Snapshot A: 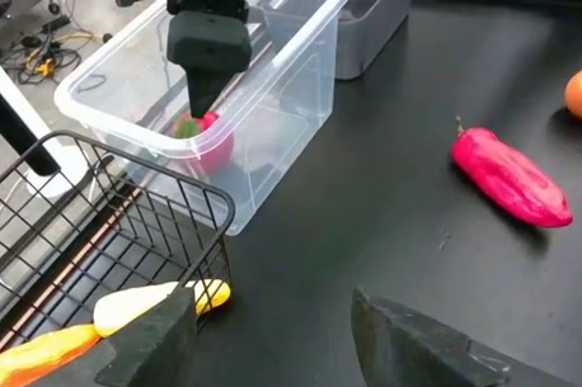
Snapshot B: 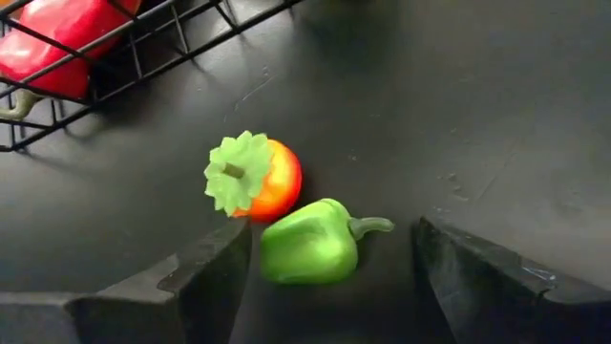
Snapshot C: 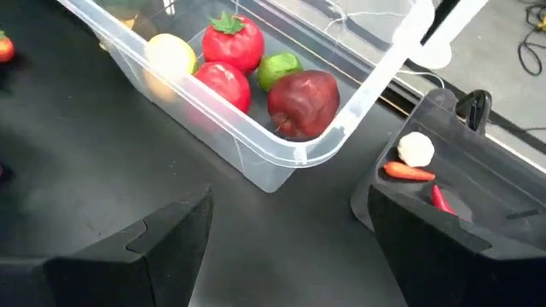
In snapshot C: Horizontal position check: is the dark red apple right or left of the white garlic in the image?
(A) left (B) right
A
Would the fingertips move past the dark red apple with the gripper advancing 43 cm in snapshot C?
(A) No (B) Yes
B
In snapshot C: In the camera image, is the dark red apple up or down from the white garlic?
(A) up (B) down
A
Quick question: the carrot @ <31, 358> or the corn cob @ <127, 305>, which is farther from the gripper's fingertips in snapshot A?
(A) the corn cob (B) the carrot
B
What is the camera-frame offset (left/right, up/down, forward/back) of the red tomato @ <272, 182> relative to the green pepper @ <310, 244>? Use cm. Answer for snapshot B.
1.3 cm left, 1.9 cm up and 0.9 cm forward
